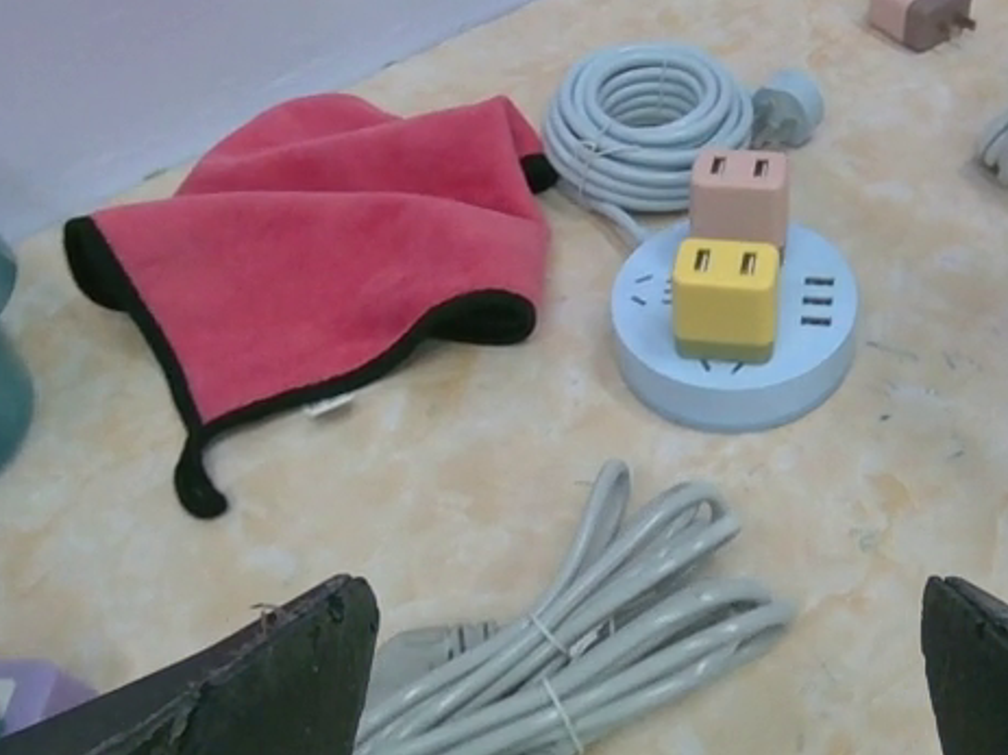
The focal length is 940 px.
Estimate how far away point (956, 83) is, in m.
0.54
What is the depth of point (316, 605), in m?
0.13
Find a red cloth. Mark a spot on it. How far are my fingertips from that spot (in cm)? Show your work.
Where the fingertips would meet: at (644, 603), depth ≈ 14.9 cm
Red cloth: at (342, 242), depth ≈ 45.5 cm
Forward = object depth - fingertip depth = 45.5 - 14.9 = 30.6 cm
Right of the fingertips ≈ -14.6 cm
Down from the fingertips ≈ -13.5 cm
Total distance = √(forward² + right² + down²) = √(30.6² + (-14.6)² + (-13.5)²) = 36.5 cm
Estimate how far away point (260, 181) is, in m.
0.49
